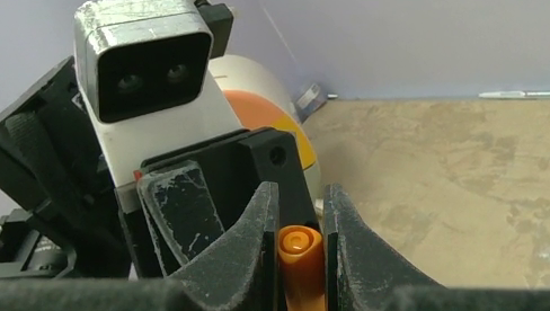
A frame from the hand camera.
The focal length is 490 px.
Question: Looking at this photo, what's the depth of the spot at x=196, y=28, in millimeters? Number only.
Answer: 166

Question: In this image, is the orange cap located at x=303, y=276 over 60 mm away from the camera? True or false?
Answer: True.

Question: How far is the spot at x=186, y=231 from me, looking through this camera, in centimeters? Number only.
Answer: 16.8

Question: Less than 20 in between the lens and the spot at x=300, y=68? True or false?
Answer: False.

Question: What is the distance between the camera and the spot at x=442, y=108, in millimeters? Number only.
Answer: 690

